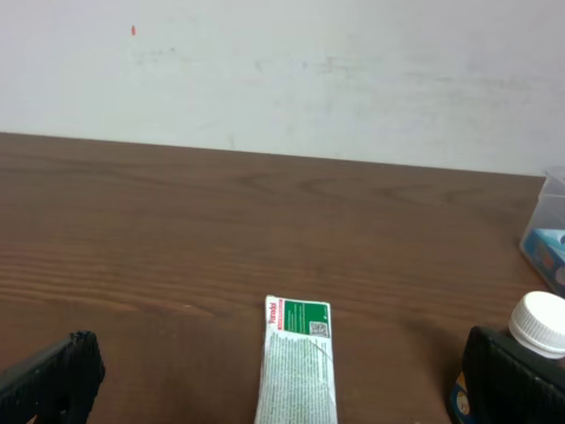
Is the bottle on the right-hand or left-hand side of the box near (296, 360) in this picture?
right
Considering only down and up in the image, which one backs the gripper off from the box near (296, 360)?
up
